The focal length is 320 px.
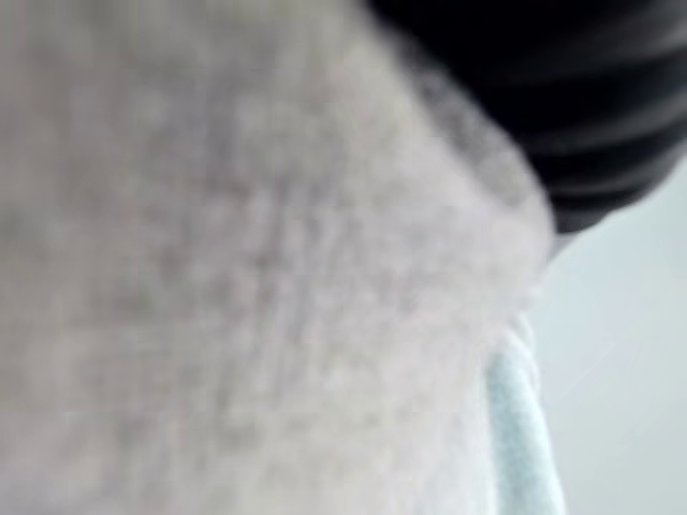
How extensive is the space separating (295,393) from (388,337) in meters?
0.03

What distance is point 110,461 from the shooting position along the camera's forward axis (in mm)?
54

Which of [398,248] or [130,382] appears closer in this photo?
[130,382]

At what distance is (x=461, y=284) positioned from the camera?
66mm

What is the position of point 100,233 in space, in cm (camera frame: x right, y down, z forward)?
(-4.3, -0.6, 5.5)

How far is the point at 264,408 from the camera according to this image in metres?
0.07

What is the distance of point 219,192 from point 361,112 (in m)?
0.04

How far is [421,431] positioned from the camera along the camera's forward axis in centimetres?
7.0

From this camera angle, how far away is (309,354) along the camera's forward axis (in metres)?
0.07

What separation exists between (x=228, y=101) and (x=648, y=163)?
0.09 m

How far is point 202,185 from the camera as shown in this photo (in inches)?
2.44

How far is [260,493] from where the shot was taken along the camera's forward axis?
63 mm

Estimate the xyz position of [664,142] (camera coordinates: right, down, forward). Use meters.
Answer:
(0.062, -0.025, 0.063)

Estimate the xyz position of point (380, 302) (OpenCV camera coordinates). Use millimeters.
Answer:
(7, 9, 80)

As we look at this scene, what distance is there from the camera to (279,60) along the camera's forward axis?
65 millimetres

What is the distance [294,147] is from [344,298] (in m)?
0.04

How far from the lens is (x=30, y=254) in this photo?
50mm

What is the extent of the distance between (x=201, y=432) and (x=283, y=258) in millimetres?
37

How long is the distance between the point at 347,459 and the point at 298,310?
0.04 meters

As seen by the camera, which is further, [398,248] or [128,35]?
[398,248]
